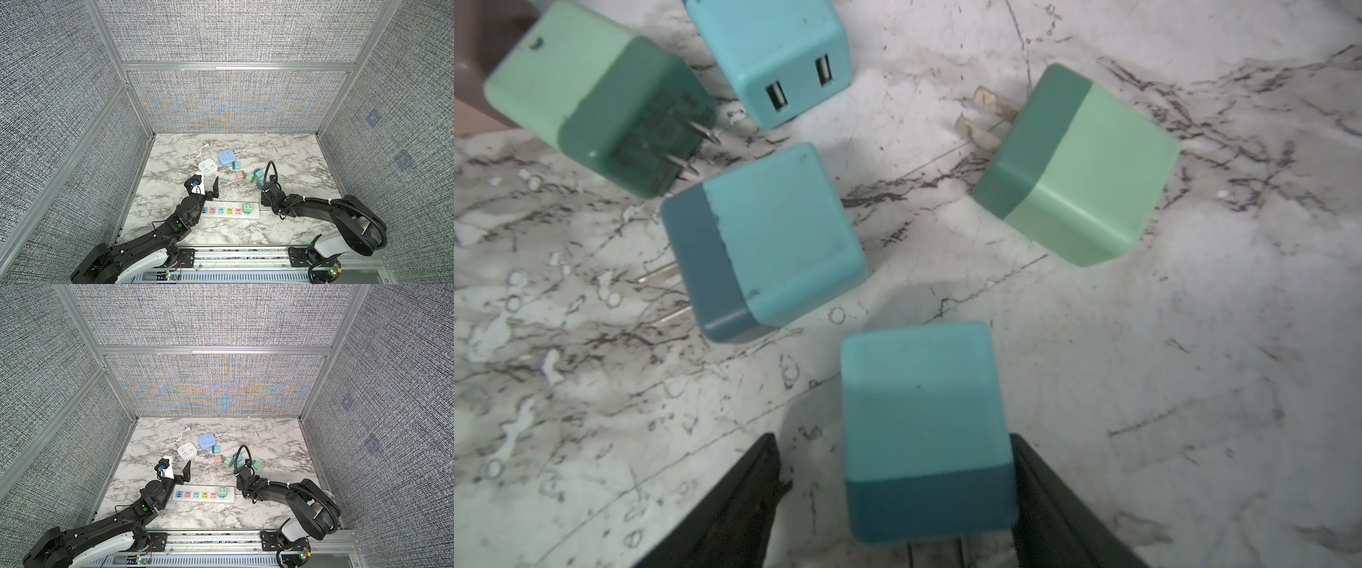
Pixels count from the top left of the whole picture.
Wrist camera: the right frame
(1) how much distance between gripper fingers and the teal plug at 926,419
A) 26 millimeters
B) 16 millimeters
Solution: A) 26 millimeters
